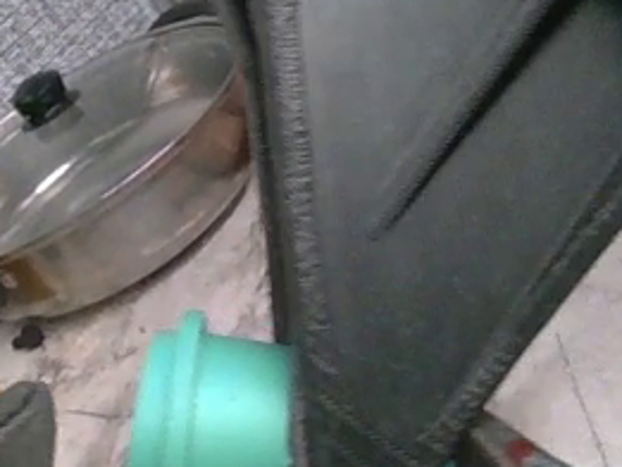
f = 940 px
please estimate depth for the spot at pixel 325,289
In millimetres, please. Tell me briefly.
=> The spot at pixel 325,289 sits about 117 mm away.
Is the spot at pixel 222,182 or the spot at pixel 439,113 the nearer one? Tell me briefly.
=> The spot at pixel 439,113, by the look of it.
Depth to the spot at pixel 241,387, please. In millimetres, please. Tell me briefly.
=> The depth is 122 mm.
